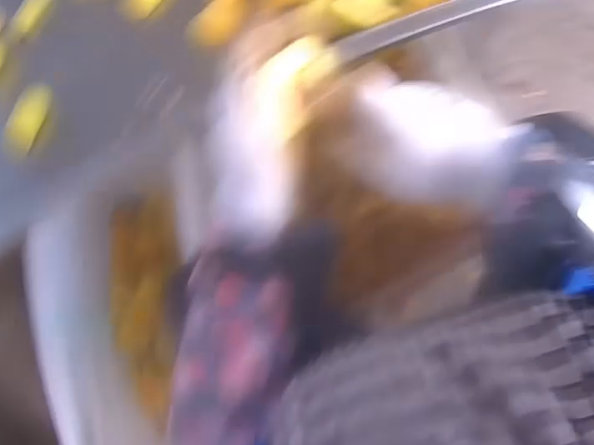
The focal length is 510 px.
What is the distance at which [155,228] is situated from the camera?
0.963 m

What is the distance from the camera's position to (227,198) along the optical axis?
1.153ft

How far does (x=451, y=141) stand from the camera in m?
0.323

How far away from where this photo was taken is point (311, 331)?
0.383 m

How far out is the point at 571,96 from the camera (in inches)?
32.60
